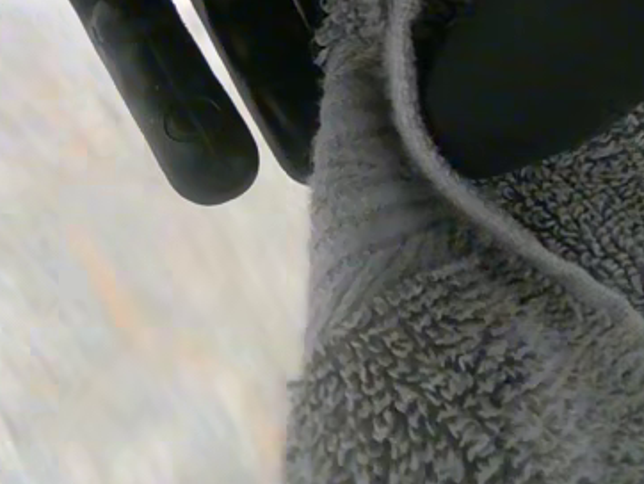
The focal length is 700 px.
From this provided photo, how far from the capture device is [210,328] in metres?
0.562

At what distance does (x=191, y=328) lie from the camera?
56.3cm

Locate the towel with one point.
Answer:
(634, 379)

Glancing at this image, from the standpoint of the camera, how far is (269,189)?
569 mm

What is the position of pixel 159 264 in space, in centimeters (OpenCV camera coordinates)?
(-12.6, 1.6, 56.7)

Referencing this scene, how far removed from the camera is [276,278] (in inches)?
22.15

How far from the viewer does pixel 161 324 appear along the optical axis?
0.564 metres

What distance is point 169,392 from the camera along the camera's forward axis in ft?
1.840

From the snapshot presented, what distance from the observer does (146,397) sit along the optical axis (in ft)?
1.843

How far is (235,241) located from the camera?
566 millimetres
